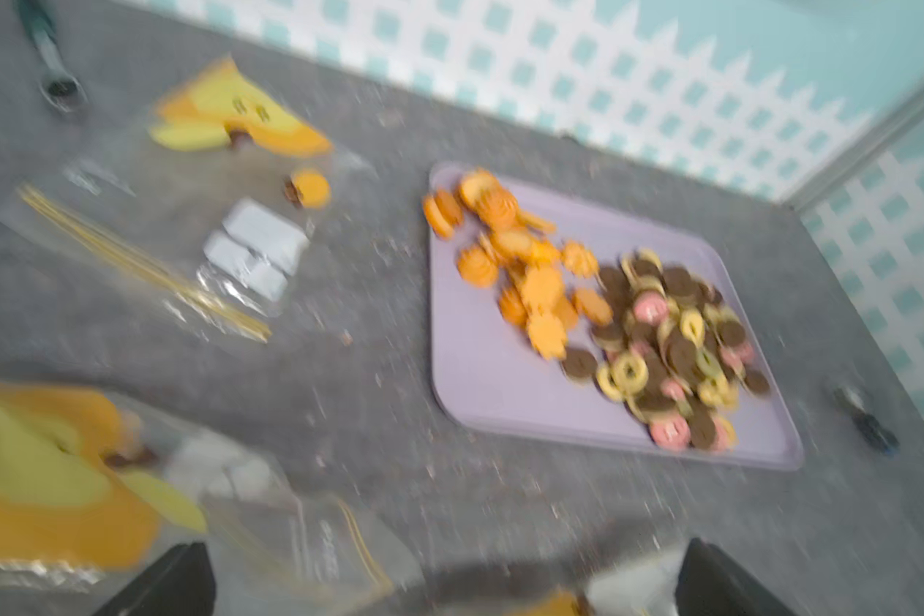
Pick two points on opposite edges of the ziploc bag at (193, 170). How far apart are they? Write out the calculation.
Real size ≈ 19.1 cm
Edge pixels: (126, 286), (246, 80)
Size in pixels = sqrt((246 - 126)^2 + (286 - 80)^2) = 238 px
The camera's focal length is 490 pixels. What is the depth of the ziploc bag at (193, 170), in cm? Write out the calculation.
Distance from the camera = focal length * real size / size in pixels = 490 * 19.1 / 238 = 39.3 cm
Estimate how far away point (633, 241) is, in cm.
58.1
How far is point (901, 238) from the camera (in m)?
0.692
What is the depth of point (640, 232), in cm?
59.5
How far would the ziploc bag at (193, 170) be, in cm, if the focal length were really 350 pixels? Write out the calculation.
Distance from the camera = focal length * real size / size in pixels = 350 * 19.1 / 238 = 28.1 cm
